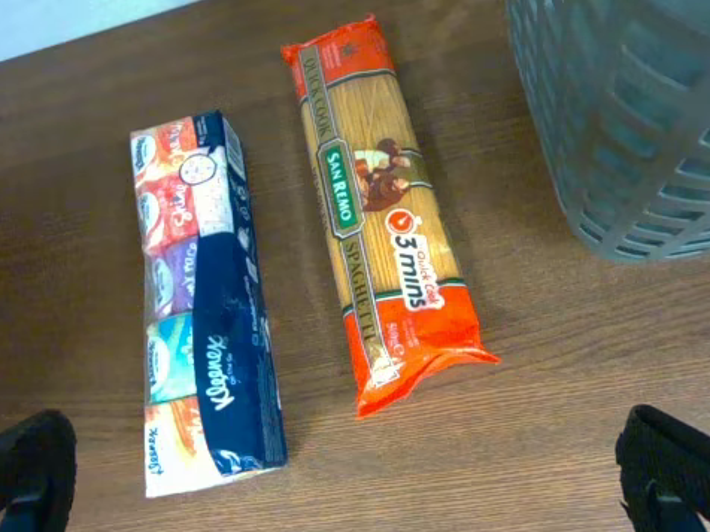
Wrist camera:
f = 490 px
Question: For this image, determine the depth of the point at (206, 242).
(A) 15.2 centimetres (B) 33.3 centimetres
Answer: B

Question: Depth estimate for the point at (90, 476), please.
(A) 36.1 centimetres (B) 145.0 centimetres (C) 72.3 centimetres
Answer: A

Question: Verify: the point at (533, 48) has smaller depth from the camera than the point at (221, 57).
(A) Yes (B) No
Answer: A

